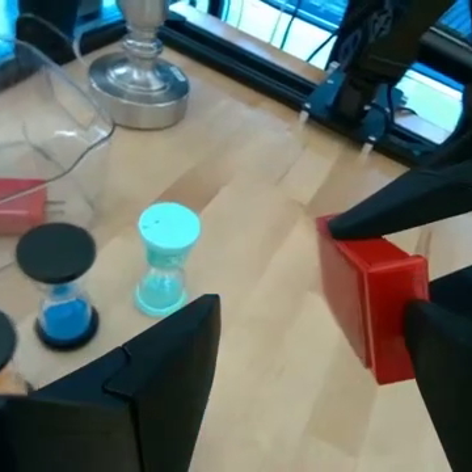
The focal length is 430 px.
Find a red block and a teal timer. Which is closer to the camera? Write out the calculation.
Red block: pixel (375, 277), depth ≈ 10.9 cm
Teal timer: pixel (168, 222), depth ≈ 30.8 cm
Depths: 10.9 < 30.8
Answer: red block
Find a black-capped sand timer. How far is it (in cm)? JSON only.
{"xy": [57, 248], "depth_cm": 26.7}
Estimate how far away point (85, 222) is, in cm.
40.8
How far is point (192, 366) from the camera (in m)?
0.082
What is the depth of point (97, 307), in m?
0.355
